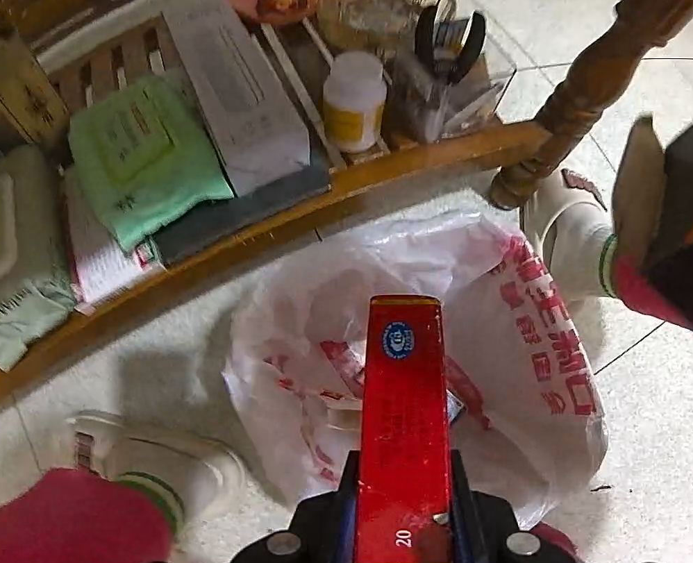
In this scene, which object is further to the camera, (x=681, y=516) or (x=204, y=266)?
(x=681, y=516)

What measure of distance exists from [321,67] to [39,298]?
33.6cm

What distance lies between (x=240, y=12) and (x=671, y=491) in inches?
33.98

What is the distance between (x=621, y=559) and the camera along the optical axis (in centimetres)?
41.4

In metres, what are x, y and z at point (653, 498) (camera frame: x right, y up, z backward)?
(0.444, -0.302, -0.440)

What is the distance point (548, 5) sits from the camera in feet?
2.34

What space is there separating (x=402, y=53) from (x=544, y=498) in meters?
0.36

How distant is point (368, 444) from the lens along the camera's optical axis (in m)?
0.10

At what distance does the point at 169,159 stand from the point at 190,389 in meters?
0.28

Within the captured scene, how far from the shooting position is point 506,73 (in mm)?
314

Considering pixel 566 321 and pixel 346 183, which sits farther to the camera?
pixel 346 183

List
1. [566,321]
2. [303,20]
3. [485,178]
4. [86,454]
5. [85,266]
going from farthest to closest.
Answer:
[485,178], [303,20], [86,454], [85,266], [566,321]

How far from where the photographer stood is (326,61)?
0.41 m

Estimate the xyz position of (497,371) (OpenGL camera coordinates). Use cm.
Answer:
(14.7, -8.6, -39.0)

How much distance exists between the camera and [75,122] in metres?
0.31

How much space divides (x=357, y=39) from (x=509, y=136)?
0.575 ft

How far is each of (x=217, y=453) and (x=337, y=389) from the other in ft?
0.57

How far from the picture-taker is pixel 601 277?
0.41 metres

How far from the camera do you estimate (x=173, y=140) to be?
30.2 centimetres

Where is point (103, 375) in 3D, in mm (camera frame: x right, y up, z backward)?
(-314, -104, -472)

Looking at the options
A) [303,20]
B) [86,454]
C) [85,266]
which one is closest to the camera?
[85,266]

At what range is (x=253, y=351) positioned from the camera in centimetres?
27.0

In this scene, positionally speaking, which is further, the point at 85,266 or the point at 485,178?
the point at 485,178
